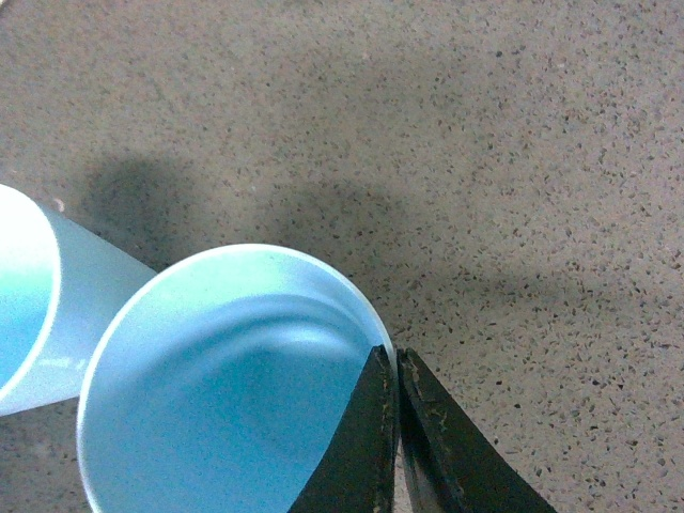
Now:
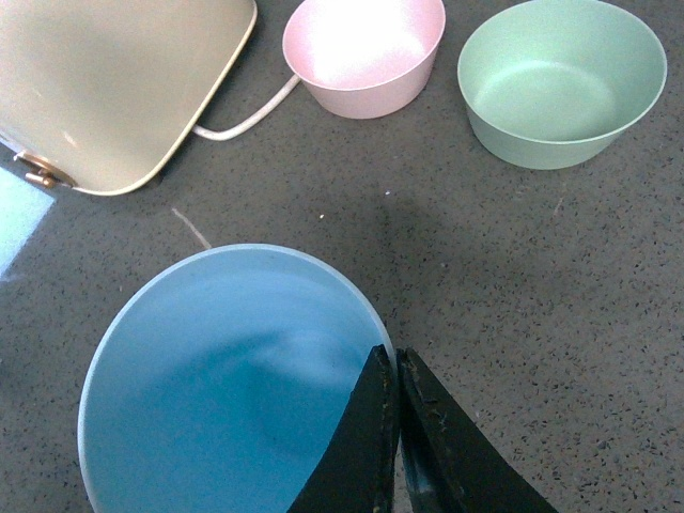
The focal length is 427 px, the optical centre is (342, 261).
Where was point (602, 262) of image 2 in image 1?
[399, 82]
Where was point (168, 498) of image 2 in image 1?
moved
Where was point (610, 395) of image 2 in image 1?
[421, 226]
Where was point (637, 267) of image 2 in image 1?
[437, 78]
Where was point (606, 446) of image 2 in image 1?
[421, 282]
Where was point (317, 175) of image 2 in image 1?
[75, 60]
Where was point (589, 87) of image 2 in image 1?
out of view
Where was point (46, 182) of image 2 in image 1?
out of view
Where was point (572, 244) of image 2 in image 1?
[365, 69]
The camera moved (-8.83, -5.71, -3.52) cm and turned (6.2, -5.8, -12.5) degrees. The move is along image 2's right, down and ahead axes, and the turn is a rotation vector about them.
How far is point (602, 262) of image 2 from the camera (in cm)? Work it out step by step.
In image 1: (399, 82)
Lens distortion: small
Corrected for the turn = (399, 82) rotated by (-6.2, 5.8, 12.5) degrees = (473, 151)
Disparity in x = 473 − 602 = -129 px
Pixels from centre = 473 − 342 = 131 px
Depth = (focal length × move right − pixels from centre × move ahead) / disparity = (427 × (-8.83) − 131 × (-3.52)) / (-129) = (-3770.41 − (-461.12)) / (-129) = -3309.29 / (-129) = 25.7 cm
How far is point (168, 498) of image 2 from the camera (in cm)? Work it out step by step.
In image 1: it moved, so can't triangulate
Depth by eye ≈ 11.4 cm
